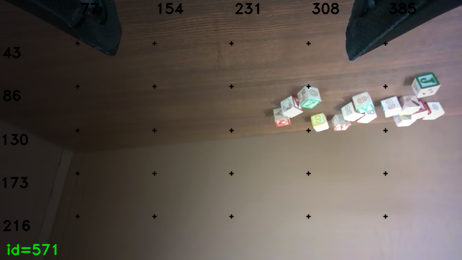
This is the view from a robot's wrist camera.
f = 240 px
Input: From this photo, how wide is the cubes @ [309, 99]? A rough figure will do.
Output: 4 centimeters
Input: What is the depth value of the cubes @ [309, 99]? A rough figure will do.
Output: 43 centimeters
